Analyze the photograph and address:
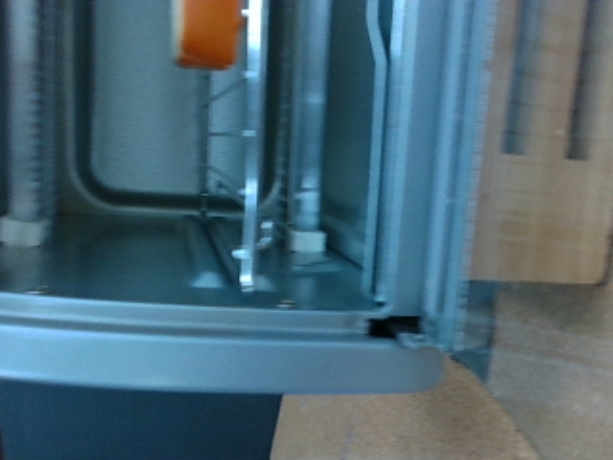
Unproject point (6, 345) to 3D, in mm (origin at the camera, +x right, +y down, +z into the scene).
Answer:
(-95, 36, 182)

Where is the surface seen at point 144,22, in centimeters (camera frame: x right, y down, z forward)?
(-11.2, -13.5, 38.4)

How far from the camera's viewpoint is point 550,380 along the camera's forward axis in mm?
249

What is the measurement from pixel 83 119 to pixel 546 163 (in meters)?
0.29

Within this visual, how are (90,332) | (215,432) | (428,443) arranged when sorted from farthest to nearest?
(215,432), (428,443), (90,332)

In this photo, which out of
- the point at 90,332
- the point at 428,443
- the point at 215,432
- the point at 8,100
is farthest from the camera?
the point at 215,432

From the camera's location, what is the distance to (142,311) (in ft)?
0.61

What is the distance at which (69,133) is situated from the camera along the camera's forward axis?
0.38 metres

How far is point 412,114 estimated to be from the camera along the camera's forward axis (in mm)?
192

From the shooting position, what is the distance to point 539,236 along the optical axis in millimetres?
206

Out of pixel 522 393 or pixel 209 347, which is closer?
pixel 209 347

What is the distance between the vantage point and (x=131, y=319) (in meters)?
0.19

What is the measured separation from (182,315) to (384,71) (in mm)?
103

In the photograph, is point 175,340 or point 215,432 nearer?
point 175,340

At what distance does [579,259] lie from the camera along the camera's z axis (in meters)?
0.21

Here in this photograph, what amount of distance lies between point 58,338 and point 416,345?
0.11 meters

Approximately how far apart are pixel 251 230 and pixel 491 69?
0.09m

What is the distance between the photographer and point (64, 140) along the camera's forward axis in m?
0.38

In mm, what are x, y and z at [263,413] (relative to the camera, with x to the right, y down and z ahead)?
(-69, 239, 764)

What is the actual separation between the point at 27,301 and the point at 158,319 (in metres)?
0.04

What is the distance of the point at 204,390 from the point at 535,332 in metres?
0.15

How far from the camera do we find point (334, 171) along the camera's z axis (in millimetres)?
296
